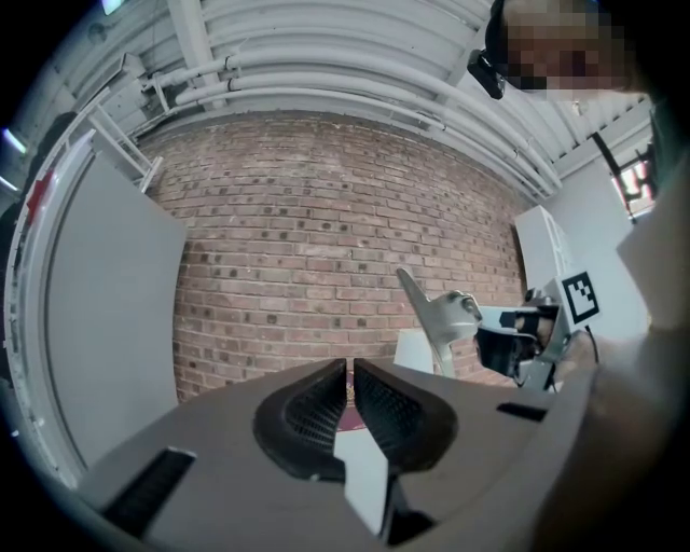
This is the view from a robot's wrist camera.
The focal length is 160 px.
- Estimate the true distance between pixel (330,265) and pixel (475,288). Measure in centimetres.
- Roughly 83.7 centimetres.
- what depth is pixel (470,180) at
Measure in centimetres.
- Looks like 98.3 centimetres.
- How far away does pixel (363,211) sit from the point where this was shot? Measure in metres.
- 0.746 metres or so.
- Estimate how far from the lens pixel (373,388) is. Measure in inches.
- Somewhere near 3.1 inches.
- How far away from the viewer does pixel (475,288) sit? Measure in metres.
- Estimated at 0.798 metres.
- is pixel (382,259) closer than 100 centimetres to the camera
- yes
